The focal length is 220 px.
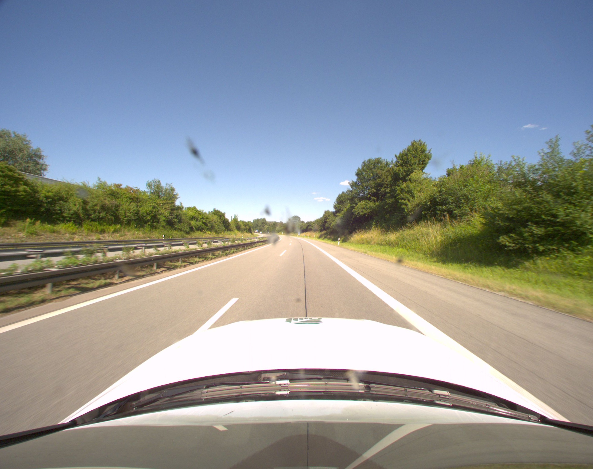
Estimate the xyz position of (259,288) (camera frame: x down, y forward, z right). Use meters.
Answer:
(1.59, 6.43, -1.20)

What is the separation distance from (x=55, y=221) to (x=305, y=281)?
28.6m

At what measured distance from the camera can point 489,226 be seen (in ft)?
34.1

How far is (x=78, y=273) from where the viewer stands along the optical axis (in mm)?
6023

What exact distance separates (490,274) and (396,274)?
3769mm

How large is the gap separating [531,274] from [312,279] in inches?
313

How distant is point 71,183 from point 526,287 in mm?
38975

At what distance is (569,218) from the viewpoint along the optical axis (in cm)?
753

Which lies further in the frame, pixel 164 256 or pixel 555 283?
pixel 164 256

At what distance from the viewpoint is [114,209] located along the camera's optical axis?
96.2 feet

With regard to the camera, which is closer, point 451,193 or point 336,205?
point 451,193

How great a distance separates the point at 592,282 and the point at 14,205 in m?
35.5

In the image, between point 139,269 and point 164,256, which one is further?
point 164,256

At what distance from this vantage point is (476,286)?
6239mm

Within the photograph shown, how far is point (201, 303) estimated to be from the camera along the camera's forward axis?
504cm

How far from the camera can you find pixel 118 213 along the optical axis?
97.1ft

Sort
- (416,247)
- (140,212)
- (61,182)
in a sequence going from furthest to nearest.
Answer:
(140,212), (61,182), (416,247)

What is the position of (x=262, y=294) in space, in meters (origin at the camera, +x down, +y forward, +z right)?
(1.60, 5.82, -1.00)

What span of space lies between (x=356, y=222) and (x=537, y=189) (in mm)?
36213

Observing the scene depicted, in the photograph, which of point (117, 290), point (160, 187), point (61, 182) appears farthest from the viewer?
point (160, 187)

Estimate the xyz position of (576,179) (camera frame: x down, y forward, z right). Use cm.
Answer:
(-184, 770, 955)

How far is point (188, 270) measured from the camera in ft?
33.8

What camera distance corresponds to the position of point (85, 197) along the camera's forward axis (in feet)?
84.7
